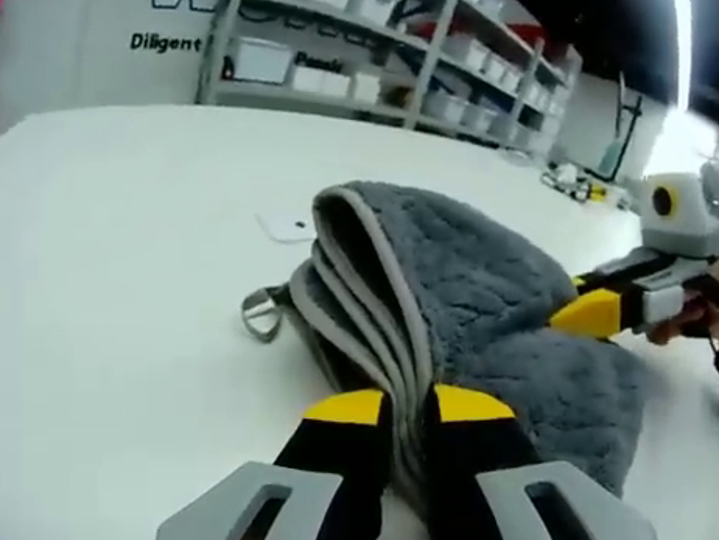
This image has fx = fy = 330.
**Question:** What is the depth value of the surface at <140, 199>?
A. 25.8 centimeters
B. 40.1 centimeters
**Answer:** A

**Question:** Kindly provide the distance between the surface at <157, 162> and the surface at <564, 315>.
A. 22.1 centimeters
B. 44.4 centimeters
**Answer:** B

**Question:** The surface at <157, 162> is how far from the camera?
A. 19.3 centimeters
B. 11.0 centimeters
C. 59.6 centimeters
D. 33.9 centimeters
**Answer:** D

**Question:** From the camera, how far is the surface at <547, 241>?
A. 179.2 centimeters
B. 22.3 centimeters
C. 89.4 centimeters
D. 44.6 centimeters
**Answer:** D

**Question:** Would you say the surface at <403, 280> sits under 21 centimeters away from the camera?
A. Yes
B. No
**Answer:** A

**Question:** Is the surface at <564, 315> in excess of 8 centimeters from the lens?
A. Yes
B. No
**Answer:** A

